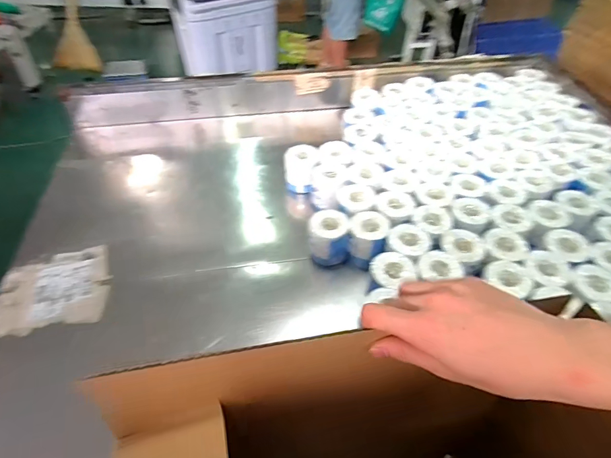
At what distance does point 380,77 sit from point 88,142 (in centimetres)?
108.5

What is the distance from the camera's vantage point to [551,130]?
1181 millimetres

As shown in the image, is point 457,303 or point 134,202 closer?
point 457,303

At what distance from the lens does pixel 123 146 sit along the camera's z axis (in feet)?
4.740

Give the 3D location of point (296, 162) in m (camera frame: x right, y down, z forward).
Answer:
(-0.026, -0.195, 1.118)

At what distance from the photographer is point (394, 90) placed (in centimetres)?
137.9

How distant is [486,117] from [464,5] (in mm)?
1227

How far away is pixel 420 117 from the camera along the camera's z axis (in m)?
1.253

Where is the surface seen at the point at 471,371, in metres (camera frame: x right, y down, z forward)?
(0.111, 0.095, 0.256)

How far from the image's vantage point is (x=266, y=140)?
1.555 m

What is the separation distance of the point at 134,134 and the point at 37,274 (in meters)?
0.675

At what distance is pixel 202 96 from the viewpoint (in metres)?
1.364

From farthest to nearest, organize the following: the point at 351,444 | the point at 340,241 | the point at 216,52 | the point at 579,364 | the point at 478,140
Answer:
1. the point at 216,52
2. the point at 478,140
3. the point at 351,444
4. the point at 340,241
5. the point at 579,364

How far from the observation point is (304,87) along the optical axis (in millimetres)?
1390

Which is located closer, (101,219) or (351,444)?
(351,444)

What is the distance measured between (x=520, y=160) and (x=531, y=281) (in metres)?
0.448

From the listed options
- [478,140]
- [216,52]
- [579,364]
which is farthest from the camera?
[216,52]

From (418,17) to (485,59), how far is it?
102.9cm

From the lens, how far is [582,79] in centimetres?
132.8

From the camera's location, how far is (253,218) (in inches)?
63.90

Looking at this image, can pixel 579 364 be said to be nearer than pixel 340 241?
Yes

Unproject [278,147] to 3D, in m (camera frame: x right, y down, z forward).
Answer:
(-0.112, -0.335, 1.574)

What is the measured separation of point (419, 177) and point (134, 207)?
1.031m
